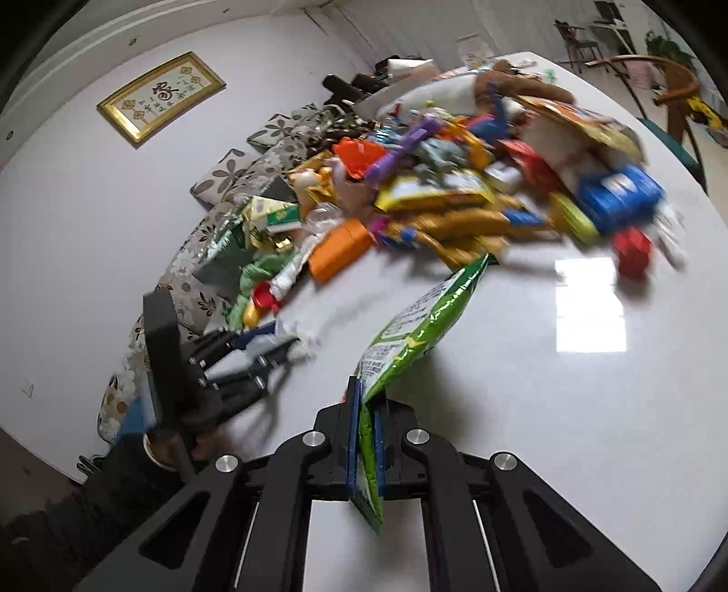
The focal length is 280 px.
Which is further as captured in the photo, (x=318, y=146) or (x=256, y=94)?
(x=256, y=94)

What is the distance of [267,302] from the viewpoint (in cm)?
36.5

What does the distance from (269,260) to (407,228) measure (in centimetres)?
21.8

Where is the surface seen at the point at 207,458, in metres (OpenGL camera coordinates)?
(-0.174, -0.156, -0.242)

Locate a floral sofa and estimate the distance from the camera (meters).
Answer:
(186, 294), 1.267 meters

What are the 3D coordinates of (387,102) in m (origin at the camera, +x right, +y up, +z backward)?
(0.049, 0.503, -0.520)

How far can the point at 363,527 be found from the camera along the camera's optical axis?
0.470 ft

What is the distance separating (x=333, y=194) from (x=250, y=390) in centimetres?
28.5

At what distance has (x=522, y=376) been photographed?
0.147 m

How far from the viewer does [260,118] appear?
1817 millimetres

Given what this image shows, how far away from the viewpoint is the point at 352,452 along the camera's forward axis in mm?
77

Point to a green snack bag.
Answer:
[410, 328]

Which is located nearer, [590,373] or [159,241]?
[590,373]

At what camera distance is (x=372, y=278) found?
28.2 centimetres

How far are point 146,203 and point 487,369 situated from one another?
6.297 feet

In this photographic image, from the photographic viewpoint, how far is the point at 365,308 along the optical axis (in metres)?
0.262

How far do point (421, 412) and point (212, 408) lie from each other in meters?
0.161

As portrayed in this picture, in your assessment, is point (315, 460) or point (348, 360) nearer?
point (315, 460)

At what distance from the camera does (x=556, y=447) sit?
0.112 m
